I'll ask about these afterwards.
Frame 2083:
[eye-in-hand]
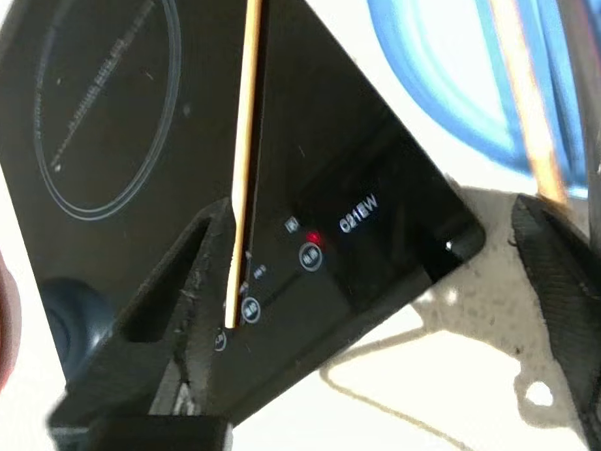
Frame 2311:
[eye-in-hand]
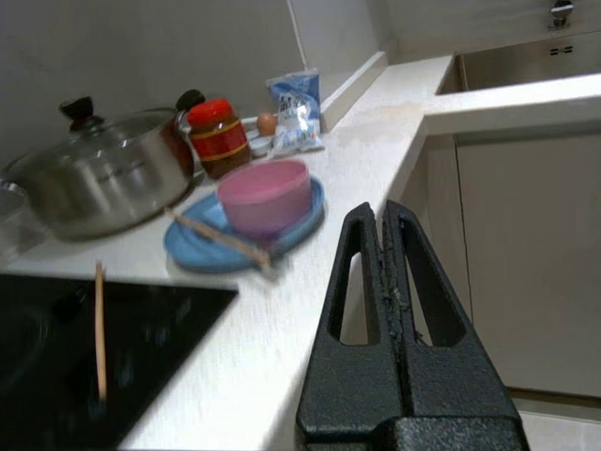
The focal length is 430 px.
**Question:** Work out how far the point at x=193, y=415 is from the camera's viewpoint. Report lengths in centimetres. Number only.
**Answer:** 30.2

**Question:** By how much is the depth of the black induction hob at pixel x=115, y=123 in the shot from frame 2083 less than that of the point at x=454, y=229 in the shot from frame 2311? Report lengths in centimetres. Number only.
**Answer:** 55.6

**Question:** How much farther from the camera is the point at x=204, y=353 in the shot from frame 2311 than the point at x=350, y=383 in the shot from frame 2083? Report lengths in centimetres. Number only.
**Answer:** 16.2

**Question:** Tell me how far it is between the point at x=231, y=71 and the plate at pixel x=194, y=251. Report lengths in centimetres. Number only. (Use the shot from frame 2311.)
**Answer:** 44.9

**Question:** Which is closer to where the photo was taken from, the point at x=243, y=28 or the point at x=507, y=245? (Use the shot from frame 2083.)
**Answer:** point at x=507, y=245

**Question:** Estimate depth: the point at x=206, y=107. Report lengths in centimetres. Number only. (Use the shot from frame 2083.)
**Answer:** 25.1

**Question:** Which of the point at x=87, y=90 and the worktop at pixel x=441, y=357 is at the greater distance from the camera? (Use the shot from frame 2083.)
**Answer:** point at x=87, y=90

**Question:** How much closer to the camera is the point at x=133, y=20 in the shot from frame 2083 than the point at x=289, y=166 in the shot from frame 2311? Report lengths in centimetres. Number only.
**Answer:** 23.3

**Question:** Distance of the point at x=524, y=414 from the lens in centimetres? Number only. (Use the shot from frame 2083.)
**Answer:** 14.9

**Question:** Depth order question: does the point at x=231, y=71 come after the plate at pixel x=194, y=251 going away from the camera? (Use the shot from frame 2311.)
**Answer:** Yep.

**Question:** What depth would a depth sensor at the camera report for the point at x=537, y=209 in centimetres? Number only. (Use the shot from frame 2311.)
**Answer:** 76.6

